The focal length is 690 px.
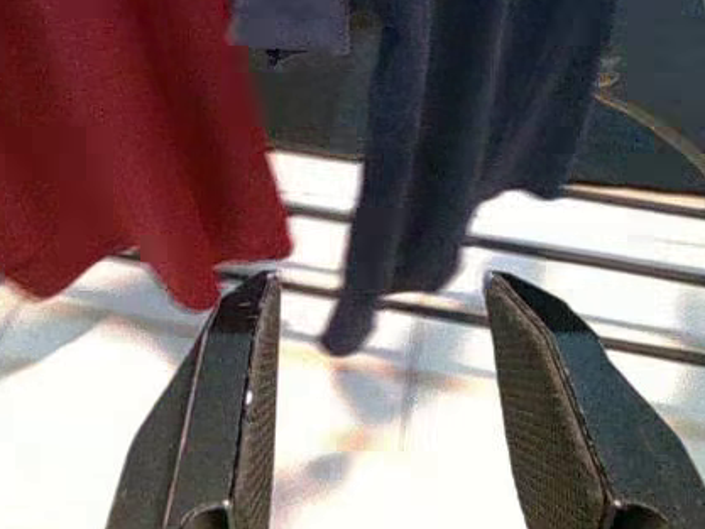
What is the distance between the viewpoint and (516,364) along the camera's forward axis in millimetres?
100

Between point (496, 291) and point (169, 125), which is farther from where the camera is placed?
point (169, 125)

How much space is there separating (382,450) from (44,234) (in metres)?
0.441

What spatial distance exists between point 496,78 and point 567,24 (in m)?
0.060

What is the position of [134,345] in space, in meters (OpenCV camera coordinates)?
(-0.280, 0.103, 0.891)

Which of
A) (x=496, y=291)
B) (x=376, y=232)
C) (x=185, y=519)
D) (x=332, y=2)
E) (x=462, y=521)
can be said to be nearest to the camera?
(x=185, y=519)

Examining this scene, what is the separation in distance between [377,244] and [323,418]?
395mm

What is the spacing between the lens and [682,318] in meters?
0.904

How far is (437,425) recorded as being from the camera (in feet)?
2.734

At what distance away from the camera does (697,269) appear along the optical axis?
941 mm

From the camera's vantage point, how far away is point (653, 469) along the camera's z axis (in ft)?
0.245

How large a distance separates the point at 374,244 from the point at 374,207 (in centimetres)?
3.6

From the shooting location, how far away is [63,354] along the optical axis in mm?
884

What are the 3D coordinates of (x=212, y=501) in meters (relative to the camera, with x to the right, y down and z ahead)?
(-0.014, 0.023, 0.070)

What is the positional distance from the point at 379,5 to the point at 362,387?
575 mm

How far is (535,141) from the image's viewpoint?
56.5 cm

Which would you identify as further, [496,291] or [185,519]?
[496,291]

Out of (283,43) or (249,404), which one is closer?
(249,404)

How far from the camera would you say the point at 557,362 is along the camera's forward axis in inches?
3.40

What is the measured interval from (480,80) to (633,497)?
399 mm

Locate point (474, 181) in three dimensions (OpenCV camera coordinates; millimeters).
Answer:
(92, -63, 518)

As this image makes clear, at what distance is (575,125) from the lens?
0.550 m

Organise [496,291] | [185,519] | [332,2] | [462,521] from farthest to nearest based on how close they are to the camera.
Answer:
[462,521], [332,2], [496,291], [185,519]
